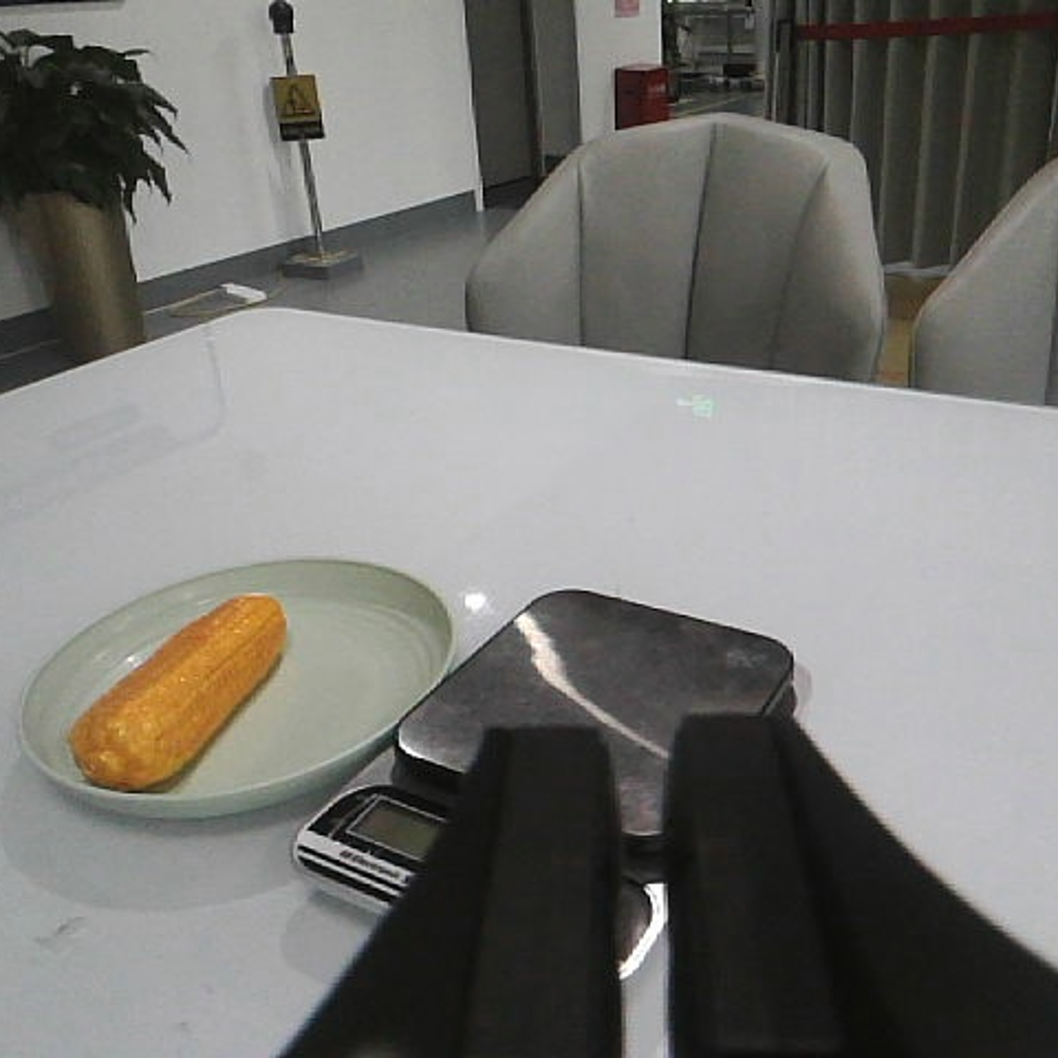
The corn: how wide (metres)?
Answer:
About 0.046m
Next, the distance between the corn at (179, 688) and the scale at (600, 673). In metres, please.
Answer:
About 0.184m
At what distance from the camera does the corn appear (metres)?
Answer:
About 0.477m
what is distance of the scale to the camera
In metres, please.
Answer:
About 0.478m
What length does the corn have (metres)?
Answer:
About 0.122m
